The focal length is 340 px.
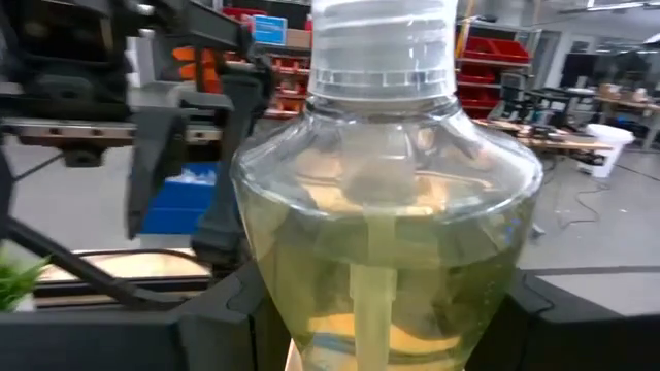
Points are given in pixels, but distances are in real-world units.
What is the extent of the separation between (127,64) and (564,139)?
9.346ft

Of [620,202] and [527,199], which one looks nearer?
[527,199]

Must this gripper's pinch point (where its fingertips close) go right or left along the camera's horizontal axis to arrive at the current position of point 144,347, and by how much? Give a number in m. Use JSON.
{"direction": "left", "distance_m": 0.030}

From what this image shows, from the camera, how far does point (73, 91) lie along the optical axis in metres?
0.194

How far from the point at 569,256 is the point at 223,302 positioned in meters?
2.940

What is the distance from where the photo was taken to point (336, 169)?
0.064m

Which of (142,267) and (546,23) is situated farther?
(546,23)

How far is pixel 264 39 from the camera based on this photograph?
1.928 meters

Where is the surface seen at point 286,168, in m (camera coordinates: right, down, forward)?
(-0.009, -0.004, 0.067)

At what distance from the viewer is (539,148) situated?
2.312 metres

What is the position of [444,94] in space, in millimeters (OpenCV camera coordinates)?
(22, -18, 63)

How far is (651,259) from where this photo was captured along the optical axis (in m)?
2.426

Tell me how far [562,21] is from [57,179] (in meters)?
6.127

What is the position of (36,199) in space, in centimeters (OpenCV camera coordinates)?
(-216.6, 9.0, 240.7)

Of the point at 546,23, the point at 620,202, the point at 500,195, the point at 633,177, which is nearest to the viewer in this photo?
the point at 500,195

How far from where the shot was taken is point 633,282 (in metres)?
2.151

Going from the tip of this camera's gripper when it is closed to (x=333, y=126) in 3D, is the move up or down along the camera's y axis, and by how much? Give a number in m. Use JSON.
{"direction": "up", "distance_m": 0.031}

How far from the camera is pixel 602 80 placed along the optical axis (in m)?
4.649

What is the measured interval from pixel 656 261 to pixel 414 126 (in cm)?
337.2

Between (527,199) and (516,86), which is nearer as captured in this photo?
(527,199)

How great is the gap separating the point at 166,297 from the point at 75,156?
0.403 metres

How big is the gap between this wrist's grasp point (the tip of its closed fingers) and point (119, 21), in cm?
18.9

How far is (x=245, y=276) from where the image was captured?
0.072m

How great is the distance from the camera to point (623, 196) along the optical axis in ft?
11.464

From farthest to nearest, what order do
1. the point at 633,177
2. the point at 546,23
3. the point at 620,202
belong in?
the point at 546,23
the point at 633,177
the point at 620,202

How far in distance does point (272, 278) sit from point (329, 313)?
0.013 meters

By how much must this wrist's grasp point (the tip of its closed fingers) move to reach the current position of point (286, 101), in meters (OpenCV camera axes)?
(-0.295, -0.557, 1.976)
